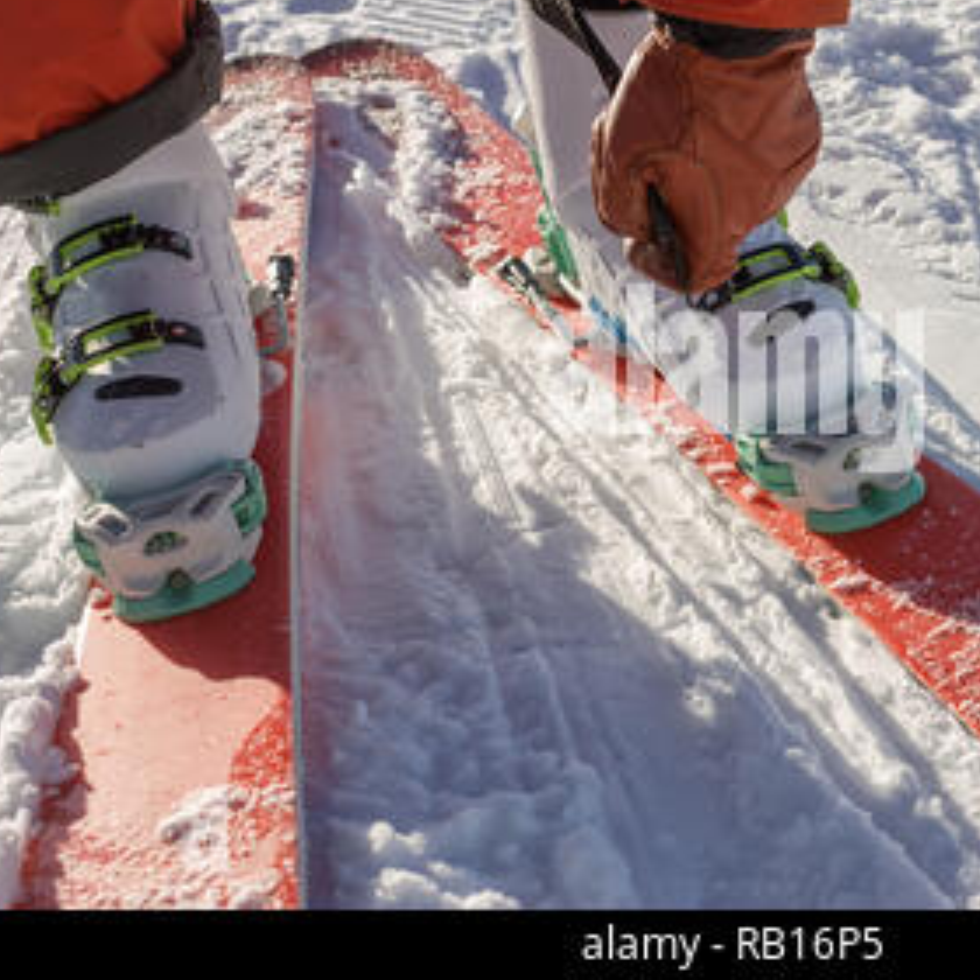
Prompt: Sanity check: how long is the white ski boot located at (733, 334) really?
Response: 37.4 cm

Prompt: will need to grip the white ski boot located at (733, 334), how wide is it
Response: 12.1 cm

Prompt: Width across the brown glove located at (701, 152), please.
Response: 13.6 cm

